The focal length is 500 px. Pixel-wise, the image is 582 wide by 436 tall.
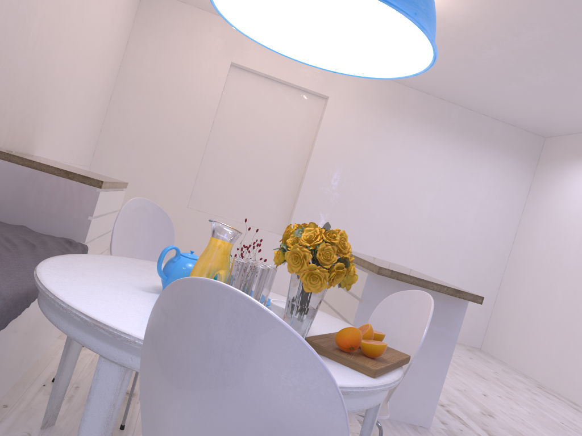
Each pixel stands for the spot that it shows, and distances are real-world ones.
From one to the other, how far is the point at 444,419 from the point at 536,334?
3146 millimetres

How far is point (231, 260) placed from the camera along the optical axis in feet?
19.7

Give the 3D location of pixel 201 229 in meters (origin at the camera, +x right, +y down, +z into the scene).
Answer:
(-1.05, 0.13, 5.93)

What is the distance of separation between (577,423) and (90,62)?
519 cm

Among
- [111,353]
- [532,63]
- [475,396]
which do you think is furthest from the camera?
[532,63]

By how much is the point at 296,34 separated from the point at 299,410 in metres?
1.12

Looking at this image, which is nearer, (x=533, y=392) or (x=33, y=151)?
(x=33, y=151)

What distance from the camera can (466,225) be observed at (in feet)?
21.5

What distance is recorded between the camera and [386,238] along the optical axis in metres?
6.35

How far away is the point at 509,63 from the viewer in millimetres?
4744

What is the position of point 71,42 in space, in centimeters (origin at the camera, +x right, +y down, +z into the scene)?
(-166, -132, 380)

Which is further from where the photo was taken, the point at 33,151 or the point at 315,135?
the point at 315,135

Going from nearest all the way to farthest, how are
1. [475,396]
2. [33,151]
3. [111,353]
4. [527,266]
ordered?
[111,353]
[33,151]
[475,396]
[527,266]

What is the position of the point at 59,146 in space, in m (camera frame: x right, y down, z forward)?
(-1.97, -0.61, 4.30)

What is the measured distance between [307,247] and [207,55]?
16.4 ft

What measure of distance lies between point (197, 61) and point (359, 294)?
13.0 ft

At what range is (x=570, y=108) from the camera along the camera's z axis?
212 inches

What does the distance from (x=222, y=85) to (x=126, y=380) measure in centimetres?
515

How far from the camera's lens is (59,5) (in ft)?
11.0

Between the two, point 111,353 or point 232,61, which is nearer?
point 111,353

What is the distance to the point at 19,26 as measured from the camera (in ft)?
9.33

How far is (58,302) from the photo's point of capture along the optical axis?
1.15 meters

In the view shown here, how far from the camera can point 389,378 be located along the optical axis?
4.39 feet
